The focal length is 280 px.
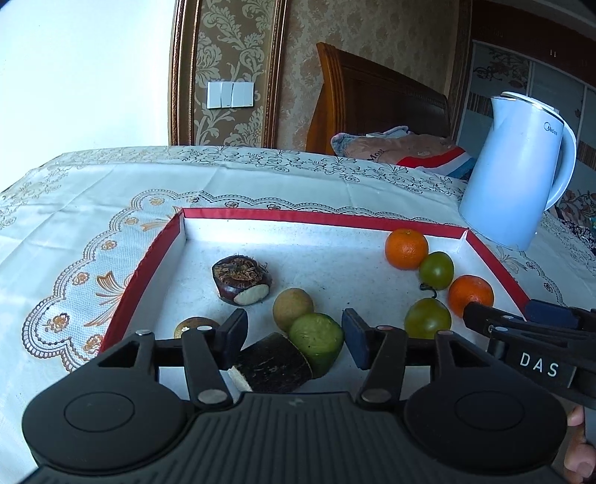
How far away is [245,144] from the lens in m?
0.953

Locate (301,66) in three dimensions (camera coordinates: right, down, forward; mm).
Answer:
(30, -757, 986)

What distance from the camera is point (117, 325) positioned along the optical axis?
13.6 cm

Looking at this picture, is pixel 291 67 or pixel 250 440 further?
pixel 291 67

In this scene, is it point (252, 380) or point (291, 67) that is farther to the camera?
point (291, 67)

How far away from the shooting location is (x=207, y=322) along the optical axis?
15.5cm

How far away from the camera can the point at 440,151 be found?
138.6 centimetres

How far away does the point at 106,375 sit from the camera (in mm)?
58

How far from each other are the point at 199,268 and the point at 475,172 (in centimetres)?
42.5

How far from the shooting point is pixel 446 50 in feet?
5.808

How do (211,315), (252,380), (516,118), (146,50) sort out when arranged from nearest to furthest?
1. (252,380)
2. (211,315)
3. (516,118)
4. (146,50)

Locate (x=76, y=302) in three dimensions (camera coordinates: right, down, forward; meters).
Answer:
(-0.179, 0.045, 0.174)

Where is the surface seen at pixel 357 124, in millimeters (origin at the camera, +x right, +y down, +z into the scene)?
(292, -573, 1191)

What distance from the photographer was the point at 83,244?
23.5 cm

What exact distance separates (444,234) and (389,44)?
5.292 feet

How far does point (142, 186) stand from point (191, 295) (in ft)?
0.805

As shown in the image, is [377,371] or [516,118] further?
[516,118]

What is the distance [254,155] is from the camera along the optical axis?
52.0 cm

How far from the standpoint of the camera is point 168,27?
1.806 feet

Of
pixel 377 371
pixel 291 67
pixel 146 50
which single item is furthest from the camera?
pixel 291 67

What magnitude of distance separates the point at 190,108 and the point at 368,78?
911 millimetres

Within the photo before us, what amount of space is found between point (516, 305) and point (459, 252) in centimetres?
10.5

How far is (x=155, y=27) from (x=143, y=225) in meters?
0.703
